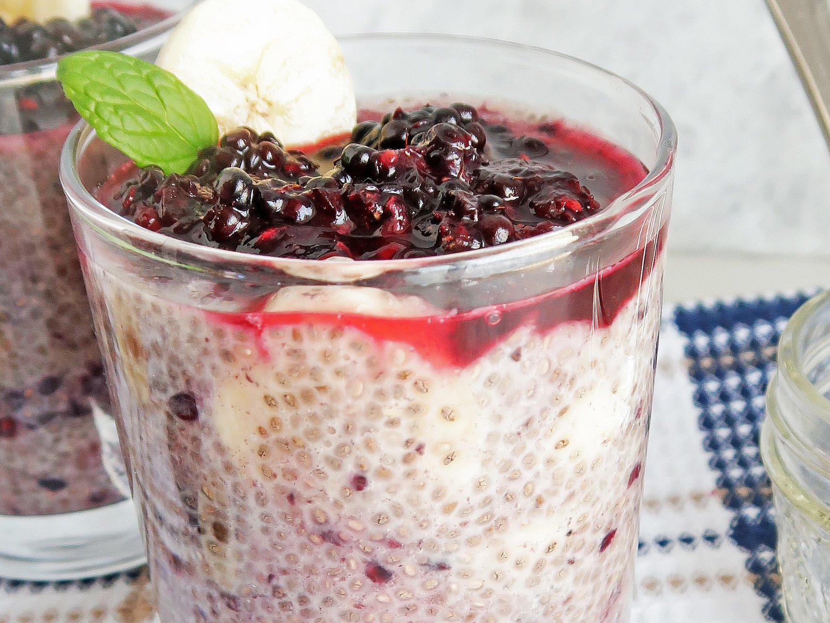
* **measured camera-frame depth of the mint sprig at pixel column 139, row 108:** 27.8 cm
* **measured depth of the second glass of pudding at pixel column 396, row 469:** 26.3 cm
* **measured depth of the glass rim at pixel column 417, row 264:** 24.6 cm
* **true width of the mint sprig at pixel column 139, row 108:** 1.2 cm
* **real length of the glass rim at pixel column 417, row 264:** 7.2 cm
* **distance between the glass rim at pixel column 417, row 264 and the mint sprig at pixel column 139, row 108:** 5.5 cm
